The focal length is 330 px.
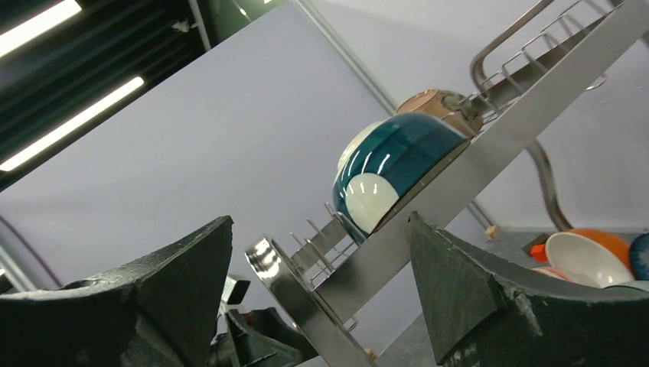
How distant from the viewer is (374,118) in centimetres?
98.1

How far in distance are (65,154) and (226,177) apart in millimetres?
412

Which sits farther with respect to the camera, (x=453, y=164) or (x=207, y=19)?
(x=207, y=19)

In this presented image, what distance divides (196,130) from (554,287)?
3.077ft

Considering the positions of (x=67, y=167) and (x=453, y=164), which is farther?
(x=67, y=167)

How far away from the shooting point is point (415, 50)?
0.770m

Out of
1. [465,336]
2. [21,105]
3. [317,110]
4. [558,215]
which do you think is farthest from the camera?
[21,105]

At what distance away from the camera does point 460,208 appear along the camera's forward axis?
0.230m

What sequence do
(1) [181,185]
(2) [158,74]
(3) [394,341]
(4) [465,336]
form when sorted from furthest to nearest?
(2) [158,74] > (1) [181,185] > (3) [394,341] > (4) [465,336]

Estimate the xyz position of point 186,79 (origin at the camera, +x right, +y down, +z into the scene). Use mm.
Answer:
(-379, -293, 914)

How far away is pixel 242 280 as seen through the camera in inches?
20.68

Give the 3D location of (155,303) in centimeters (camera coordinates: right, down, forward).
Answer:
(-4.1, 2.9, 8.0)

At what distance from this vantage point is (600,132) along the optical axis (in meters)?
0.541

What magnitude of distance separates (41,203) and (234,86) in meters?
0.574

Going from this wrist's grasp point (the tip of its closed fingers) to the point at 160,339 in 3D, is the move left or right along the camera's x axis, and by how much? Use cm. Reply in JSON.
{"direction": "left", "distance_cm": 3.9}

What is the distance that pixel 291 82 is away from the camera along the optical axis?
0.957m

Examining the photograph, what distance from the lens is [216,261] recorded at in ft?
0.408

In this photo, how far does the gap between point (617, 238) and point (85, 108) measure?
9.907 ft

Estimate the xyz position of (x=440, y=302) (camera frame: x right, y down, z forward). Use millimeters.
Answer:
(38, 38, 107)

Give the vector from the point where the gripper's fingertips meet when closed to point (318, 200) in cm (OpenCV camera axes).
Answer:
(-1.0, 2.8, 77.7)

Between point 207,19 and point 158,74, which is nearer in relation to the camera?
point 207,19

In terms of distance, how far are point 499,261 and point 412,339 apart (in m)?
0.782

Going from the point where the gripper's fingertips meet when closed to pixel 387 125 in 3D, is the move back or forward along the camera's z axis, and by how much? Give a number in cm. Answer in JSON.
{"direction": "forward", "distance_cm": 8.3}

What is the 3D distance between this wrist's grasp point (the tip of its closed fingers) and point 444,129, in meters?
0.129

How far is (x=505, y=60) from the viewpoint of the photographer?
0.597 m

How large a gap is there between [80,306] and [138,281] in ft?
0.068

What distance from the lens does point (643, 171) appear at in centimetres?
52.7
